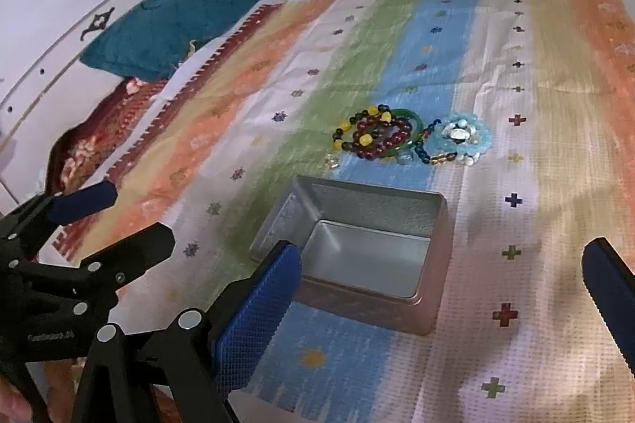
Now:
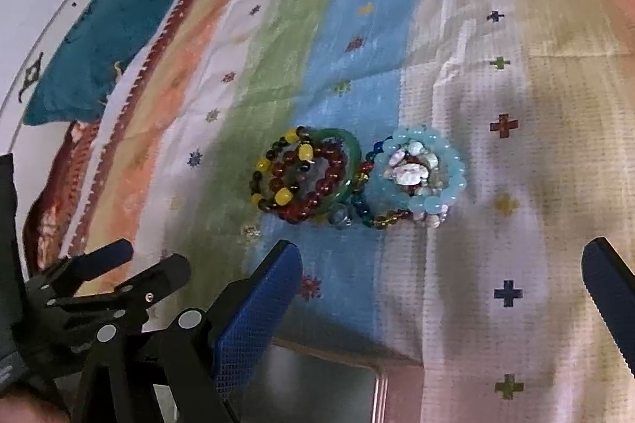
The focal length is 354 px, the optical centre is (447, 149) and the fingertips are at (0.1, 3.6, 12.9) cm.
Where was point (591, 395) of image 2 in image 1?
[566, 266]
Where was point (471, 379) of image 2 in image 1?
[485, 248]
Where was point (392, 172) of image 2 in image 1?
[447, 132]
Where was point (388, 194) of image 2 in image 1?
[442, 144]
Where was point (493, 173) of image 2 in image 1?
[509, 142]
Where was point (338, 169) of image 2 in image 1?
[406, 131]
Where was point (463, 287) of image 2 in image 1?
[485, 196]
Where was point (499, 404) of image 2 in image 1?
[504, 264]
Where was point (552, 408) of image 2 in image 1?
[540, 265]
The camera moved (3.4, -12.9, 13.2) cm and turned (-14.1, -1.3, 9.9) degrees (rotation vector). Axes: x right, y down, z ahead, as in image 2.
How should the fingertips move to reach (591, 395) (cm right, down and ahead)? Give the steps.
In image 1: (566, 266)
Lens distortion: too large to triangulate
Depth by eye ≈ 15.1 cm
Right of the camera ≈ 8.1 cm
Down from the camera ≈ 13.8 cm
Offset = (right, down, depth) - fingertips = (8.1, 13.8, 15.1) - (0.1, 3.6, 12.9) = (8.0, 10.2, 2.2) cm
Would closing now pinch that exact spot? no
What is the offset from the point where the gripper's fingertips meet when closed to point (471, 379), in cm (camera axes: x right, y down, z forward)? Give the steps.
In image 1: (485, 248)
Lens distortion: too large to triangulate
Depth by eye ≈ 17.3 cm
Right of the camera ≈ 1.4 cm
Down from the camera ≈ 13.3 cm
Offset = (right, down, depth) - fingertips = (1.4, 13.3, 17.3) - (0.1, 3.6, 12.9) = (1.3, 9.7, 4.4) cm
Would closing now pinch that exact spot? no
